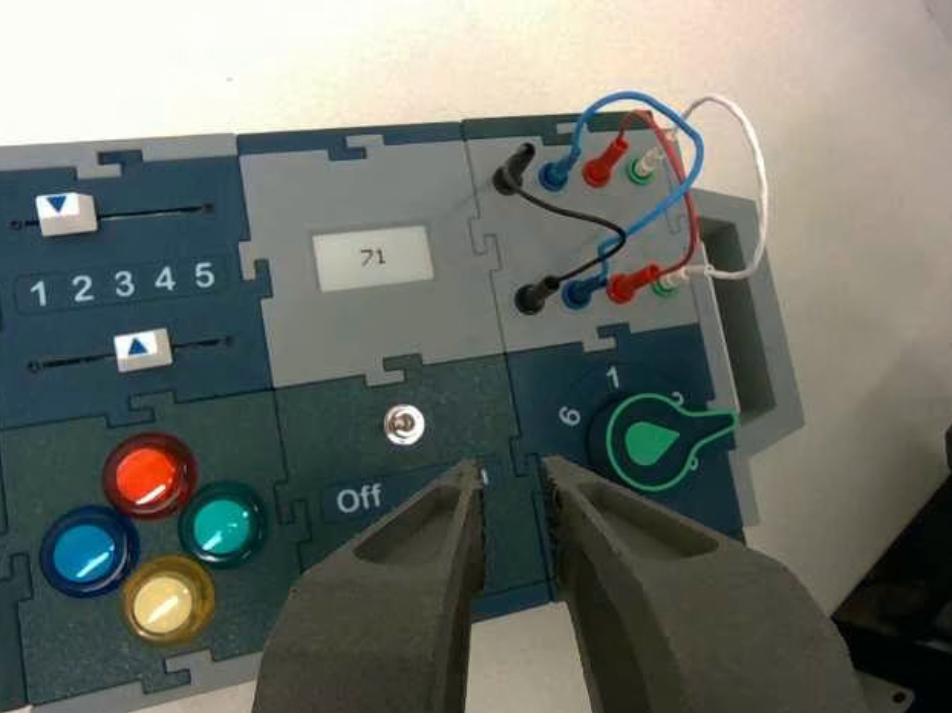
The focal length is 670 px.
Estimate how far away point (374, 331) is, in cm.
28.0
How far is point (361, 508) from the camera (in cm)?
26.9
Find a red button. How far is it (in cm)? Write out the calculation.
Pixel: (149, 473)
Edges: (149, 433), (149, 516)
Size in pixels = 516 - 433 = 83 px
Real size ≈ 3.1 cm
Depth = focal length * real size / size in pixels = 670 * 3.1 / 83 = 25.0 cm
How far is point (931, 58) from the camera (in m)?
0.49
